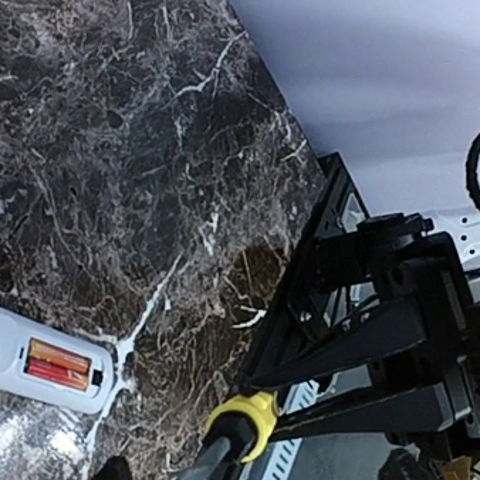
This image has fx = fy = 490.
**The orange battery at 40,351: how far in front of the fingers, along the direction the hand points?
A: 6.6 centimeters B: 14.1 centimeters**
B: 14.1 centimeters

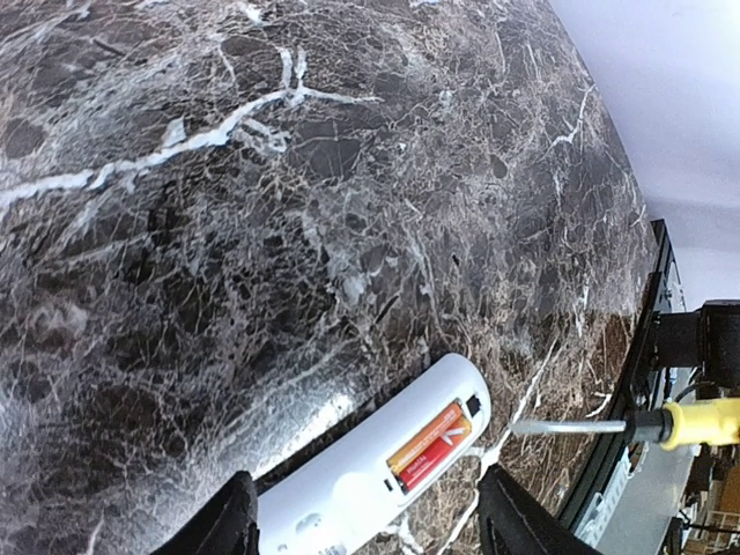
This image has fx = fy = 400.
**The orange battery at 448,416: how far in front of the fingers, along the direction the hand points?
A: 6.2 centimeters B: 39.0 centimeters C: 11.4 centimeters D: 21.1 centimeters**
A: 6.2 centimeters

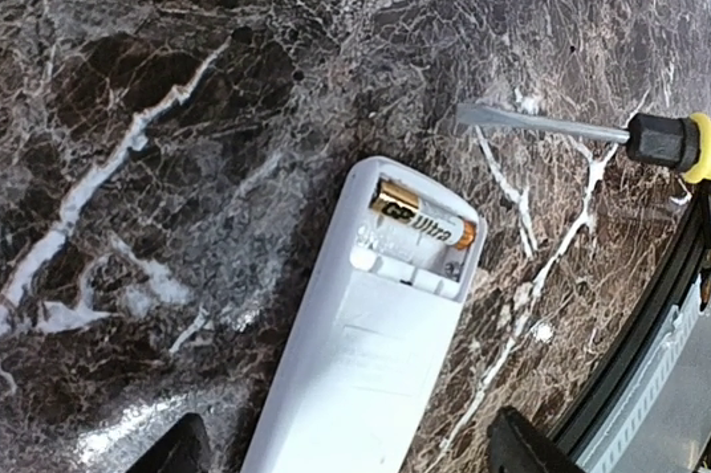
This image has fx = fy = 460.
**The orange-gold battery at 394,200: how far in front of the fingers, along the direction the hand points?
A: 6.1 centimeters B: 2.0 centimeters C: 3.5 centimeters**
A: 6.1 centimeters

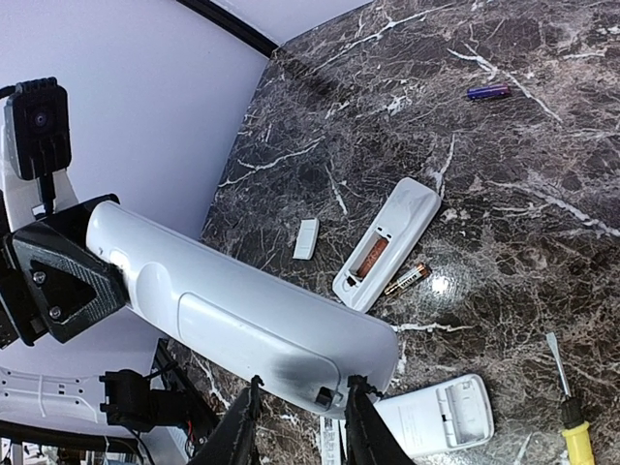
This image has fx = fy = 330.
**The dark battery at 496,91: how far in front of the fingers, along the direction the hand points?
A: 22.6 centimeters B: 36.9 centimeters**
A: 22.6 centimeters

